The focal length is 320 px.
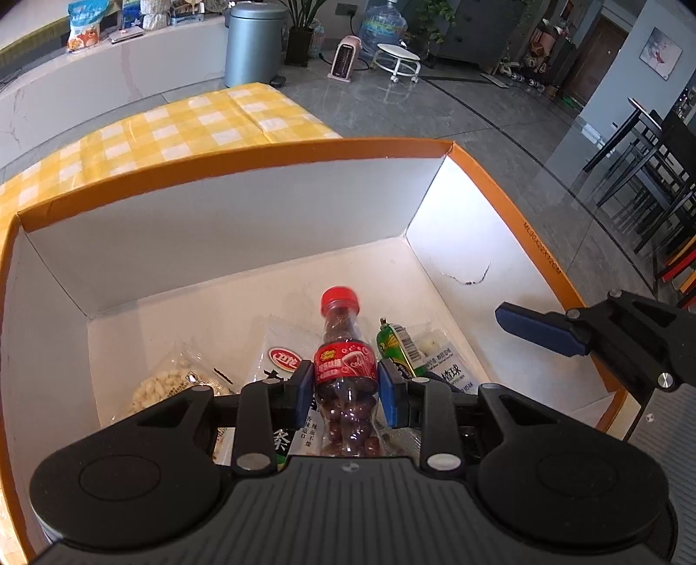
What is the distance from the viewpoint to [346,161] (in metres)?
0.188

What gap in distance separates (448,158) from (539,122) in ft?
8.861

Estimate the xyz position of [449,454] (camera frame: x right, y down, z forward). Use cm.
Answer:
(2.2, 3.5, 6.1)

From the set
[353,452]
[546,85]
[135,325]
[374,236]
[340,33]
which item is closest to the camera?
[353,452]

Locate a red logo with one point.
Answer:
(283, 360)

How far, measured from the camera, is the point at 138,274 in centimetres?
18.4

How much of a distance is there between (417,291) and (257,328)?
136 millimetres

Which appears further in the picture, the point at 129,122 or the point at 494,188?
the point at 129,122

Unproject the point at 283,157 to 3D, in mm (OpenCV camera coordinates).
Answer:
(-36, -73, 164)

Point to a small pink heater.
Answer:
[345, 59]

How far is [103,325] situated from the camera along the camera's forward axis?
0.609ft

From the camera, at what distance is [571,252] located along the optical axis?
45.29 inches

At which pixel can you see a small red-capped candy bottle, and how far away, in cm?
[345, 370], 13.1 cm

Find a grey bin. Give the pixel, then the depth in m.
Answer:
[255, 44], 1.000 m

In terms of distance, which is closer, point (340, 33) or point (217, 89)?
point (217, 89)

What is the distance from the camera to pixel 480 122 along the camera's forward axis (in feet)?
5.234

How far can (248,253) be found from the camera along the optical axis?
0.736 ft

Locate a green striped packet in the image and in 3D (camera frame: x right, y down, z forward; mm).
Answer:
(398, 347), at (31, 35, 197)

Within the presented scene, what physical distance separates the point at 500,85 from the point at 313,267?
3191mm

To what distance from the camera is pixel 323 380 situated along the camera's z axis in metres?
0.132

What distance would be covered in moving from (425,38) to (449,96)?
1.602 ft

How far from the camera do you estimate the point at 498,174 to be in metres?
1.297

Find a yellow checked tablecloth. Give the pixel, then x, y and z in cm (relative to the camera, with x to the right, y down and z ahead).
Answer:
[195, 126], at (-18.8, -20.2, 32.8)
